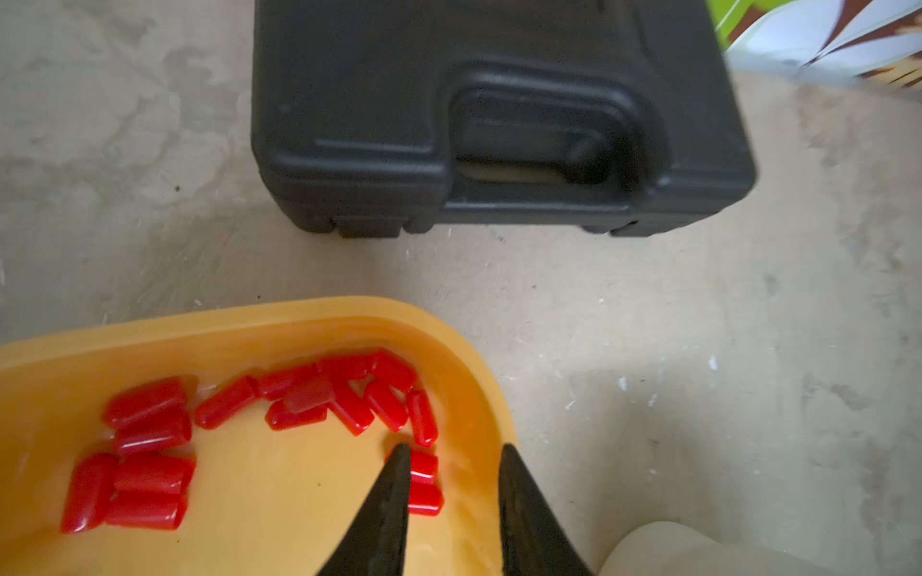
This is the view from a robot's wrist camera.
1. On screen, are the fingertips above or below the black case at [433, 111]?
The fingertips appear below the black case at [433, 111] in the picture.
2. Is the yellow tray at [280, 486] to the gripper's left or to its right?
Left for the yellow tray at [280, 486].
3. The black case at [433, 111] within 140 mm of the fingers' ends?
Yes
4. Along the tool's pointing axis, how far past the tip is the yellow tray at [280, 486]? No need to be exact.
0.02 m or so.
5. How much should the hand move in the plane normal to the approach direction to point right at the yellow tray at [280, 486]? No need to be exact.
Go 0.07 m to the left and 0.04 m down.
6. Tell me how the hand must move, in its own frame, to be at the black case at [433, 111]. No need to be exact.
Measured from the fingertips in the gripper frame, the black case at [433, 111] lies 0.01 m to the left, 0.09 m up and 0.07 m forward.
